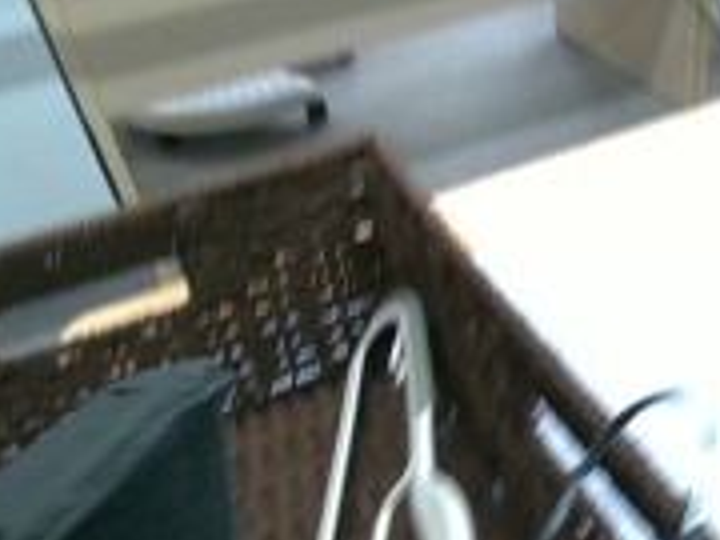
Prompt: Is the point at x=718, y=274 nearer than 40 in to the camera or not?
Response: Yes

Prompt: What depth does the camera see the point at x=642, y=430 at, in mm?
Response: I'd say 362 mm.

